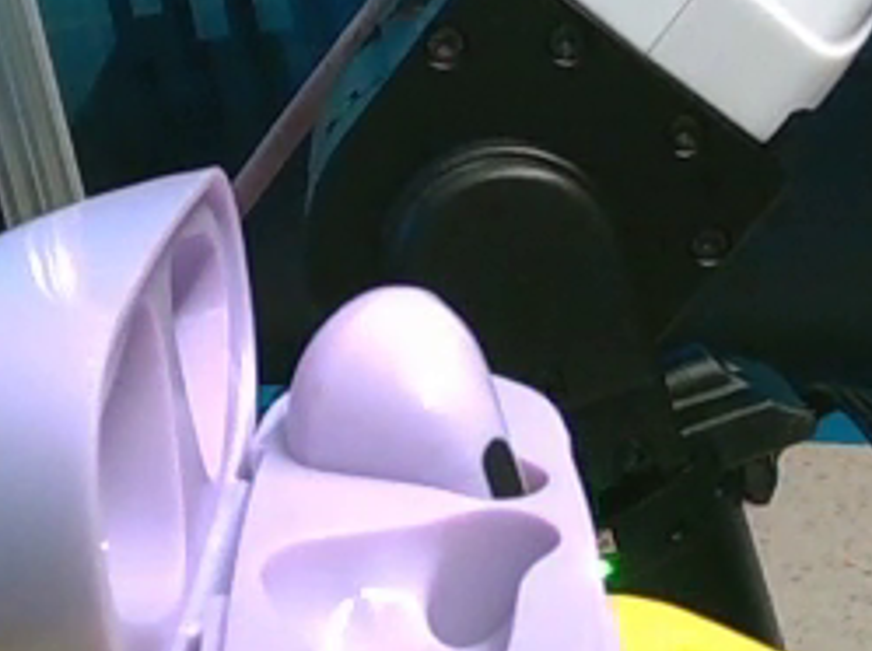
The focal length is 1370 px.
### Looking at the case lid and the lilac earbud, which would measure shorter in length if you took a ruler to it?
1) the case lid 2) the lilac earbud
2

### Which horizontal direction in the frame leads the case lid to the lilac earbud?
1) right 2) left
1

